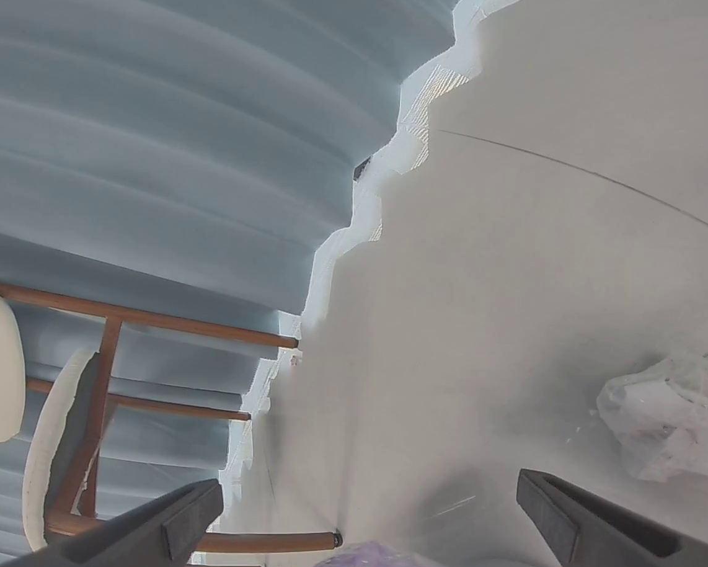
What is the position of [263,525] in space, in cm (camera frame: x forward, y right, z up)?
(63.1, -23.1, -57.4)

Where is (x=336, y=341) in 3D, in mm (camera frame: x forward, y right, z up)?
(578, -32, -105)

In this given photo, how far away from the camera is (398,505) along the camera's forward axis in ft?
1.11

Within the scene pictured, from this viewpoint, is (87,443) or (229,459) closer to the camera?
(87,443)

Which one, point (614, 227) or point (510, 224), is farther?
point (510, 224)

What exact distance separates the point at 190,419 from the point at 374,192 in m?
0.81

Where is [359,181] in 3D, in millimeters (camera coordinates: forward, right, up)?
(658, 11, 211)

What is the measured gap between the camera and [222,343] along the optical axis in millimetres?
660

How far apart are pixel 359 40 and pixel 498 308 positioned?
0.51 meters

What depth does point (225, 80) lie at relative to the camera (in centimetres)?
45.5

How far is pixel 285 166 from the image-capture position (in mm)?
539

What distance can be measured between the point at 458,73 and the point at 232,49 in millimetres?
368

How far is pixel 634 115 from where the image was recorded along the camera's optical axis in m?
0.23

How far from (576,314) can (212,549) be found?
51.7cm

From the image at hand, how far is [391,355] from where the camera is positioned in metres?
0.44

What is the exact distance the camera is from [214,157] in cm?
46.6

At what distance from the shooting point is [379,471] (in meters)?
0.39

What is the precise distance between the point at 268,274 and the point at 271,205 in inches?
5.78

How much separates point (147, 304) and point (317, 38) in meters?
0.58

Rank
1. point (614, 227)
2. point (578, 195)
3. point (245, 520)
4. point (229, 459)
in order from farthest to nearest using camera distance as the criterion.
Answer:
point (229, 459) → point (245, 520) → point (578, 195) → point (614, 227)

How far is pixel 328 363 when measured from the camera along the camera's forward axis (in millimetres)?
584

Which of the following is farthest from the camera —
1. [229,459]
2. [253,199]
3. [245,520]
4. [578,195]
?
[229,459]
